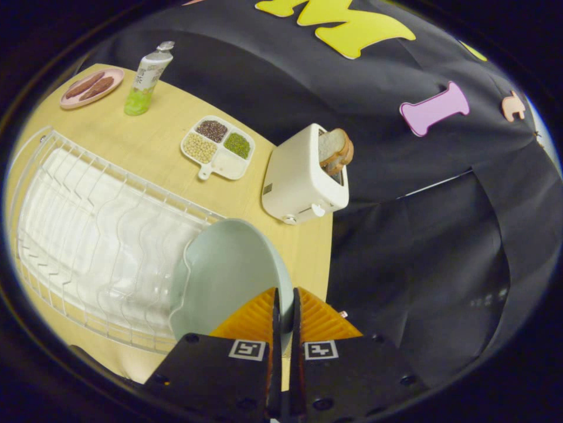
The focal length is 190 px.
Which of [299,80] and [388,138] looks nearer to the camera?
[299,80]

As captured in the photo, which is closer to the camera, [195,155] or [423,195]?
[195,155]

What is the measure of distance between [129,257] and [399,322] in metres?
0.838

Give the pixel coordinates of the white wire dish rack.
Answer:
(101,235)

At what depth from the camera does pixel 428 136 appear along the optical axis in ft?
1.560

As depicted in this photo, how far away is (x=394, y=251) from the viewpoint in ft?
2.225

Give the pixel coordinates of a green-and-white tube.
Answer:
(148,79)

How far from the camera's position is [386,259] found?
0.689 metres

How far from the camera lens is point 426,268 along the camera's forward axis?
53.0 cm

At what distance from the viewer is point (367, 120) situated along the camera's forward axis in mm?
497

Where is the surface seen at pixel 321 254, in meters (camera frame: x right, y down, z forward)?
(0.124, 0.153, 0.563)

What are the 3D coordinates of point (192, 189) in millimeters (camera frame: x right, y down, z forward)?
(-179, -52, 350)

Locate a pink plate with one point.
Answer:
(92, 88)

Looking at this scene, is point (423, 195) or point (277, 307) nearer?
point (277, 307)

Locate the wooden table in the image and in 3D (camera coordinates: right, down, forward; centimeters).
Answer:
(165,117), at (-29.0, -26.8, 34.5)

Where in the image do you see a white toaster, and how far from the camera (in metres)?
(303, 179), 0.359 metres

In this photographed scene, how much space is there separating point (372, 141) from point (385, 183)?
0.831 feet

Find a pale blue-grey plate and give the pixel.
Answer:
(227, 276)

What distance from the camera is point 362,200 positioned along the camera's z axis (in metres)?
0.850

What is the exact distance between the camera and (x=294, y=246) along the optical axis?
0.500 m

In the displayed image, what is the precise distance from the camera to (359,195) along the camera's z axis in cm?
82.4

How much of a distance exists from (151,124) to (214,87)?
24.5cm

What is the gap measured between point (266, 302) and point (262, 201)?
368 millimetres
